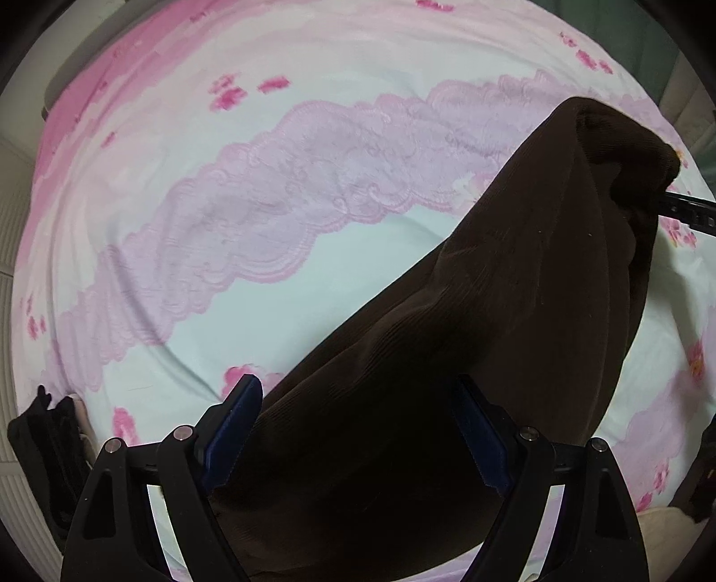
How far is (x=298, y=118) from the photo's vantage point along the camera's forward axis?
197mm

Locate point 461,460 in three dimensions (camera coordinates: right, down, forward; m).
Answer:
(0.053, 0.077, 0.114)

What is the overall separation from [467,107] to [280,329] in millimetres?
268

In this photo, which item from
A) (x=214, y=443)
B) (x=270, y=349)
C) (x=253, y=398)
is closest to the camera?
(x=214, y=443)

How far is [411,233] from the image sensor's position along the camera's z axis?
0.193 meters

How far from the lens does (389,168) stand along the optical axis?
20.1 centimetres

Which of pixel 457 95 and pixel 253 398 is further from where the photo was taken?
pixel 457 95

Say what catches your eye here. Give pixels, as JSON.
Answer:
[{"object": "dark brown pants", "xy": [492, 314]}]

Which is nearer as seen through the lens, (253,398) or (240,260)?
(253,398)

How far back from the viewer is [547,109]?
19.3cm

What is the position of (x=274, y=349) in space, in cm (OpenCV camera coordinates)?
(-5.6, 3.2, 18.7)

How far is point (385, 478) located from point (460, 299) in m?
0.091

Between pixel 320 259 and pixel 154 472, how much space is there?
16.6 centimetres

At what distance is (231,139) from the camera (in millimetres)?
200

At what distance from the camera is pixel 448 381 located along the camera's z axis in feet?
0.363

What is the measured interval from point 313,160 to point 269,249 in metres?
0.081

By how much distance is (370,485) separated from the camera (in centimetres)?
11.4

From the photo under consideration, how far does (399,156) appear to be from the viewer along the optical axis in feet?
0.661
